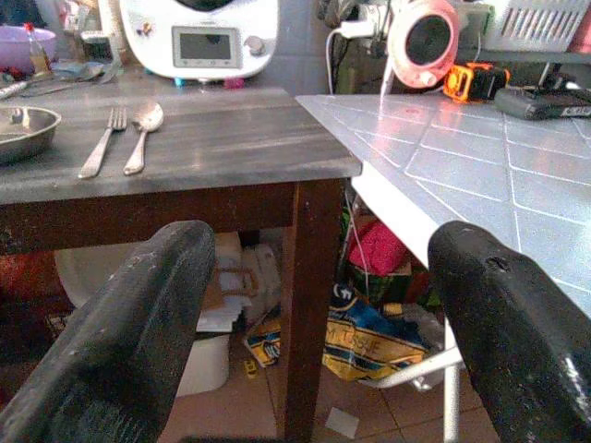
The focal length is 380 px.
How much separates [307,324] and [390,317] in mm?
350

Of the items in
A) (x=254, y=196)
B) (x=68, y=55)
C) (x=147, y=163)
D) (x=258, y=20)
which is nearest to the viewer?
(x=147, y=163)

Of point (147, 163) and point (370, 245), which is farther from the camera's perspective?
point (370, 245)

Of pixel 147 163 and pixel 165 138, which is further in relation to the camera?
pixel 165 138

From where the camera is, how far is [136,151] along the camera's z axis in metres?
0.395

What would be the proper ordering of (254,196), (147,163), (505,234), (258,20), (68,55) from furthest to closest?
(68,55) → (258,20) → (254,196) → (147,163) → (505,234)

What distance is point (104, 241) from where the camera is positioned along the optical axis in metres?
0.396

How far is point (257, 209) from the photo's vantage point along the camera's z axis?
43.3 cm

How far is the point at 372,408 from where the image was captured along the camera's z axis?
0.891 meters

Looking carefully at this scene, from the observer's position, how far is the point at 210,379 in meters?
0.880

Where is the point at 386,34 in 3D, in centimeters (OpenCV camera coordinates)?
(16.5, -35.0, 70.2)

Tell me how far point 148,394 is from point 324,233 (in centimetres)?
40.5

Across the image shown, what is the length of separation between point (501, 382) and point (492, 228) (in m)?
0.263

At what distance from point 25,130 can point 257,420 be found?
2.434ft

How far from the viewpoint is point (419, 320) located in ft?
2.716

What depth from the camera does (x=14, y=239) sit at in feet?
1.205

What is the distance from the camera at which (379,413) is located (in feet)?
2.899

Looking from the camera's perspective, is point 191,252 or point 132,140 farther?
point 132,140

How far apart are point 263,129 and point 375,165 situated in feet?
0.536

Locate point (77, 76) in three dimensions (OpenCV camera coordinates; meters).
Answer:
(-0.411, -0.269, 0.693)

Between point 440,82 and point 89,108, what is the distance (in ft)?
2.033

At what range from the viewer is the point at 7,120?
420 millimetres

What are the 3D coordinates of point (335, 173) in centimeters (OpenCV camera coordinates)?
(4.0, -5.1, 41.0)
